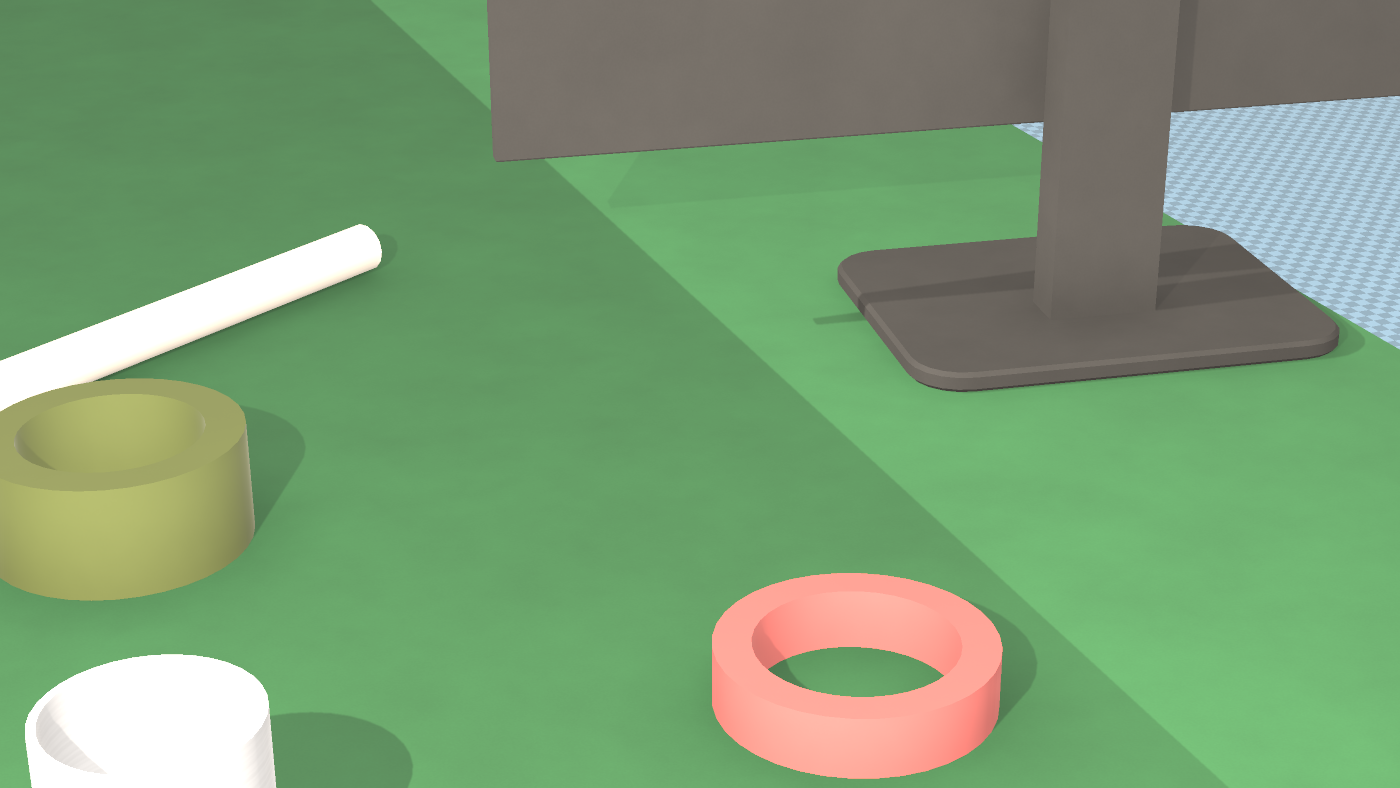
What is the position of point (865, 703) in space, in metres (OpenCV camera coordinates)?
(0.057, 0.107, 0.825)

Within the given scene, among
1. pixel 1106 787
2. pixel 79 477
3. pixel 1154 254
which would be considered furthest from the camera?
pixel 1154 254

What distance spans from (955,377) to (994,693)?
295 mm

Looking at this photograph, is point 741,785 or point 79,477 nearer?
point 741,785

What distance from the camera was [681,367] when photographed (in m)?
1.152

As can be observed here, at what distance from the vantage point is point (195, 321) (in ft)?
3.828

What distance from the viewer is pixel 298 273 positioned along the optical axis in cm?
121.6

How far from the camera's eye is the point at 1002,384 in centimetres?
112.5

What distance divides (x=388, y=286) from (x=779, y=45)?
26.2 centimetres

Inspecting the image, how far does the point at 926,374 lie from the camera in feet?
3.694

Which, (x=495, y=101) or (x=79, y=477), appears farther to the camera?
(x=495, y=101)

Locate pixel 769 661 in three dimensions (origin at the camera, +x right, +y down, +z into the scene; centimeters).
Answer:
(2.6, 10.0, 89.3)

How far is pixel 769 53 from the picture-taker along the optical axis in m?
1.119

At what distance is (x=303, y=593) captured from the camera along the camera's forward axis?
0.947m

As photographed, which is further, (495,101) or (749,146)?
(749,146)

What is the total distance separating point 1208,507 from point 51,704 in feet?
1.669

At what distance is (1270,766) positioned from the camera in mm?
832

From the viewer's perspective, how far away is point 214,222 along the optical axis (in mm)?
1340

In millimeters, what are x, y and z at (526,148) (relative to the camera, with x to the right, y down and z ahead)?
(-81, -114, 1111)

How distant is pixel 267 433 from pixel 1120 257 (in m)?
0.421

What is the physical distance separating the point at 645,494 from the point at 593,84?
0.669 feet

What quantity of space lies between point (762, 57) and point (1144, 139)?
0.190m

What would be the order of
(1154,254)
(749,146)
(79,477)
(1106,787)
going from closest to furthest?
(1106,787)
(79,477)
(1154,254)
(749,146)
